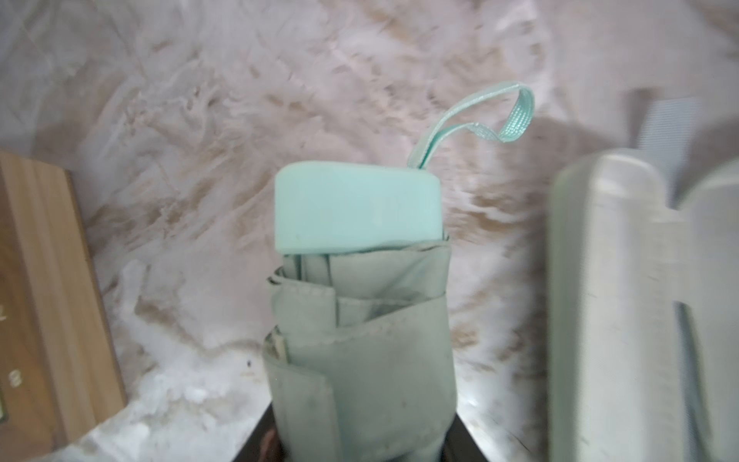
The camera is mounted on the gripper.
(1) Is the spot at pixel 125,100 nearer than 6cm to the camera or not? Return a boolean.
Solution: false
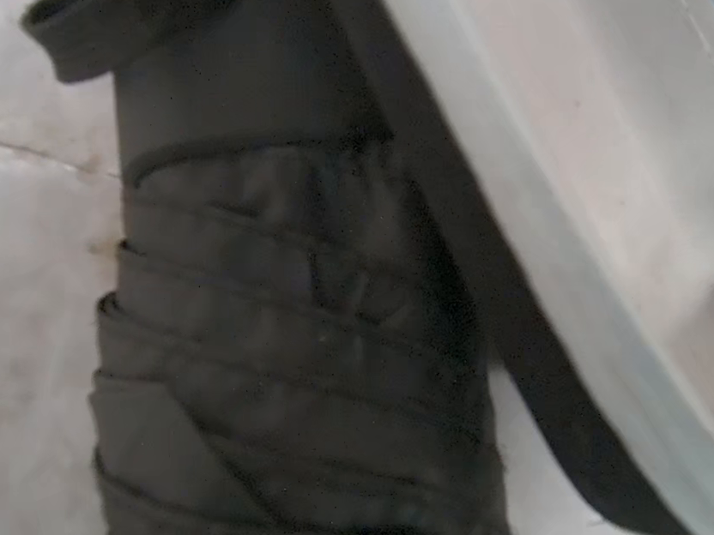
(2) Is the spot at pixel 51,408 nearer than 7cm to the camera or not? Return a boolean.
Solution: false
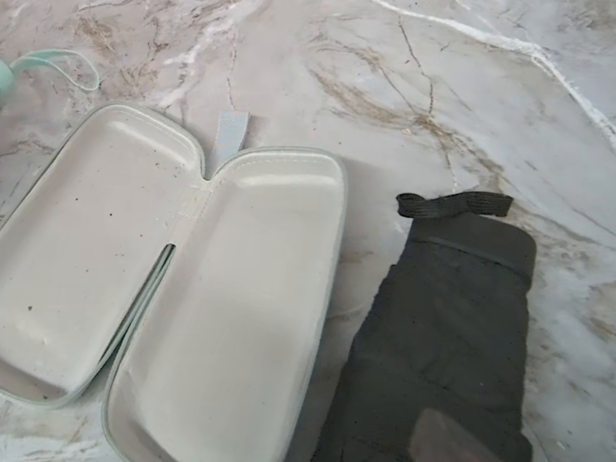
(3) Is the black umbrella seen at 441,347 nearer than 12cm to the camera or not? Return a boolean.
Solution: false
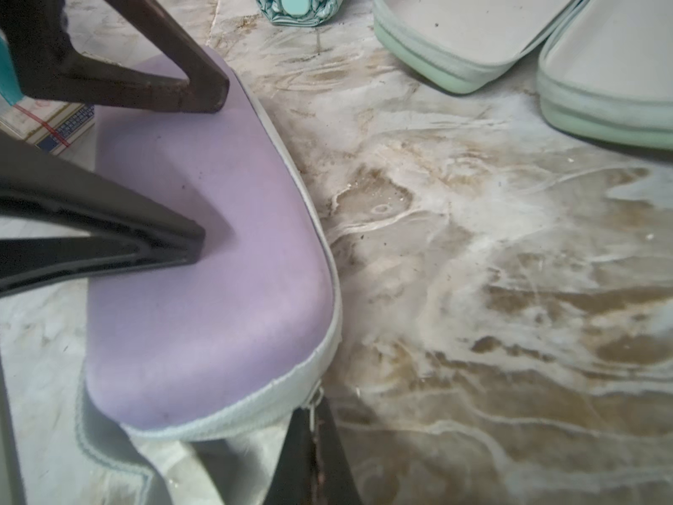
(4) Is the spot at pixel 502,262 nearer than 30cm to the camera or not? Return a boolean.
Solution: true
